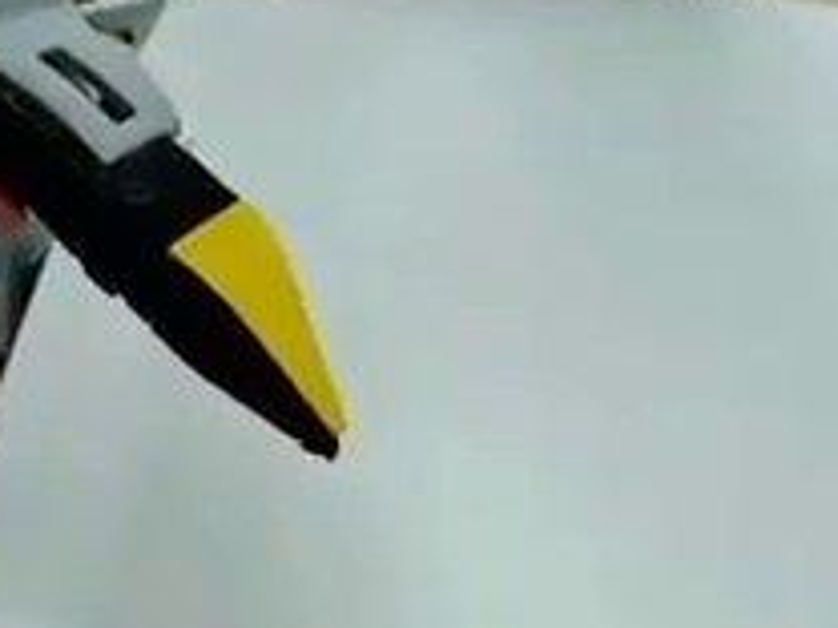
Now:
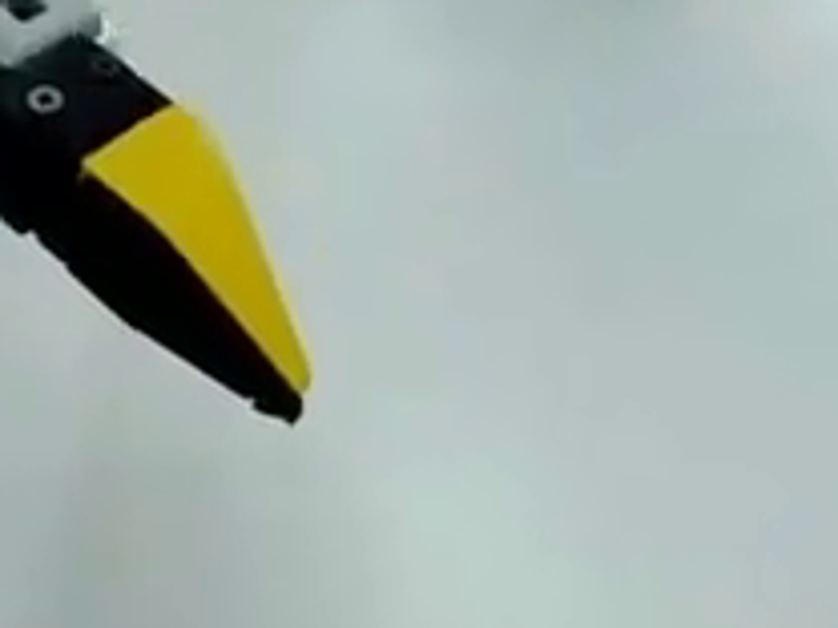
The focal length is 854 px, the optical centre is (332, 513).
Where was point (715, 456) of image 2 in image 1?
[722, 487]
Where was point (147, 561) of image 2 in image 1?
[196, 559]
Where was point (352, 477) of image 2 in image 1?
[387, 491]
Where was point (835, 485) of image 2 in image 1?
[835, 517]
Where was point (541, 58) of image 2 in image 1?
[584, 102]
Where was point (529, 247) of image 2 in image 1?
[562, 286]
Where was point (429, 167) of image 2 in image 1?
[472, 205]
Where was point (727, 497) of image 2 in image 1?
[731, 524]
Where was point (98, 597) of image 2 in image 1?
[150, 590]
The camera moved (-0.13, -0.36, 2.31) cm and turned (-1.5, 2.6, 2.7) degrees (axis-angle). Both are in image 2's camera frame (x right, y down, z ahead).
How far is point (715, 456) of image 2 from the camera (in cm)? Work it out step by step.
Match in image 1: (722, 487)
Lens distortion: too large to triangulate
Depth ≈ 23.9 cm
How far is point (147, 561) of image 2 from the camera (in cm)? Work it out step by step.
Match in image 1: (196, 559)
Lens distortion: small
Without the rotation = (196, 559) rotated by (1.5, -2.6, -2.7) degrees = (158, 544)
Parallax in y = 544 − 561 = -17 px
Pixels from centre = 544 − 513 = 31 px
Depth = (focal length × move down − pixels from centre × move ahead) / parallax = (854 × (-0.36) − 31 × 2.31) / (-17) = (-307.44 − 71.61) / (-17) = -379.05 / (-17) = 22.3 cm
